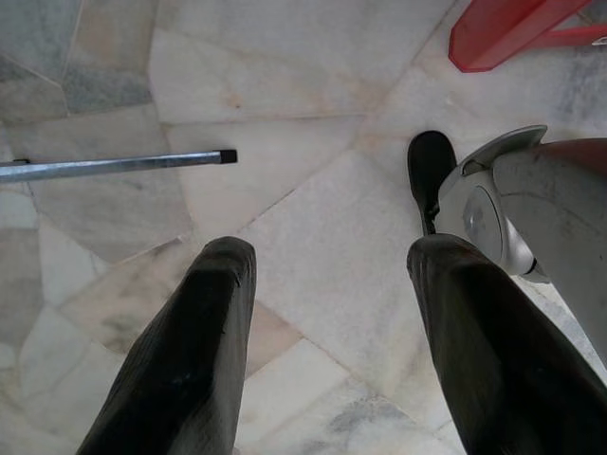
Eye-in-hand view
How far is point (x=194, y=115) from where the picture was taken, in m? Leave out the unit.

0.635

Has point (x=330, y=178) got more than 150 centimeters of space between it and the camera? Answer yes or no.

no

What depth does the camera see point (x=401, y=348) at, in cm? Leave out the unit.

67.5

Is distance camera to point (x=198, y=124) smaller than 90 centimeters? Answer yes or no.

yes

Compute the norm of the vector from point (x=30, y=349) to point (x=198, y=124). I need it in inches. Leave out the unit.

25.2

